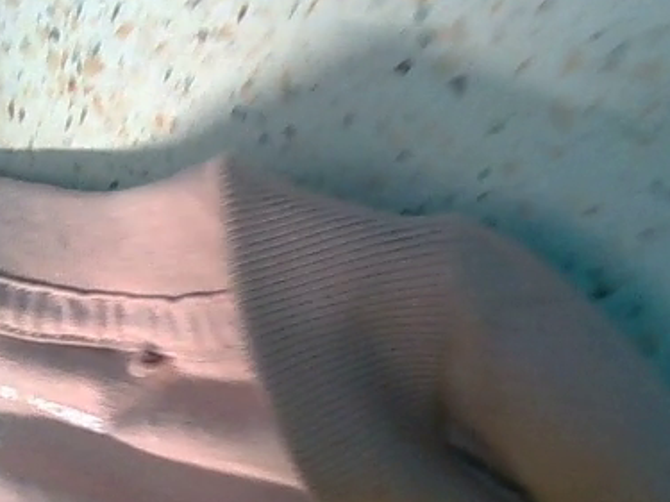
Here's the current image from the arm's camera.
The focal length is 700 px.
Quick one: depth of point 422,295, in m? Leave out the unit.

0.088

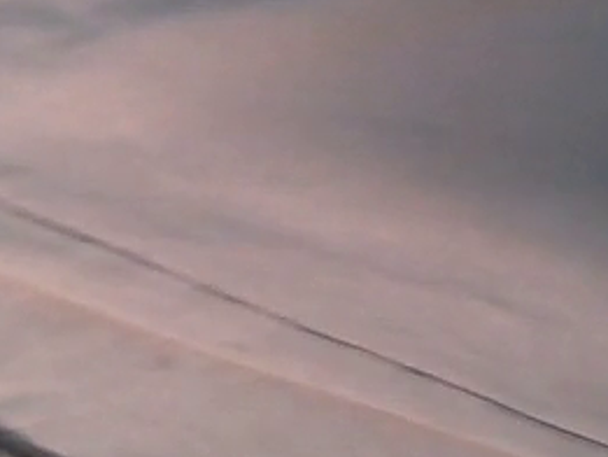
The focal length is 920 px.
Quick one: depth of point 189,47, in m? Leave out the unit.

0.200

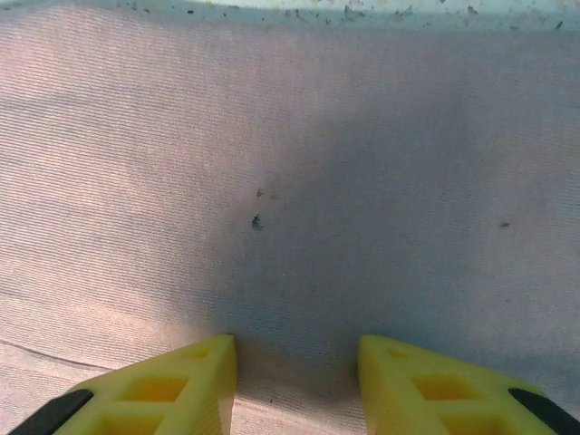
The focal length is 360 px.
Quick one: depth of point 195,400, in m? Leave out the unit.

0.061

